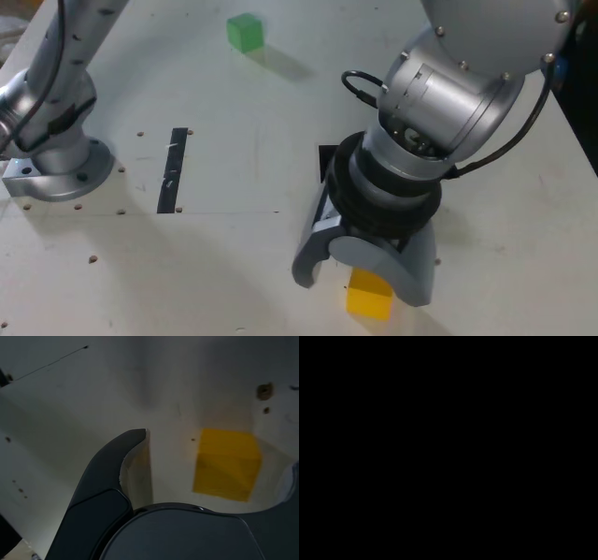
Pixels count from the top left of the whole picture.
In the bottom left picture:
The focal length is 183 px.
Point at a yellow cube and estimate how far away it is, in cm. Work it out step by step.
Location: (227, 463)
Opposite edges: (197, 459), (259, 469)
Size in the image = √((259 - 197)² + (469 - 459)²) = 63 px
True size ≈ 3.8 cm
Depth = focal length · true size / size in the image = 183 · 3.8 / 63 = 11.0 cm
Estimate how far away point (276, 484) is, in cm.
15.9
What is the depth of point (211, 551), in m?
0.050
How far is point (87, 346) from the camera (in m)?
0.158
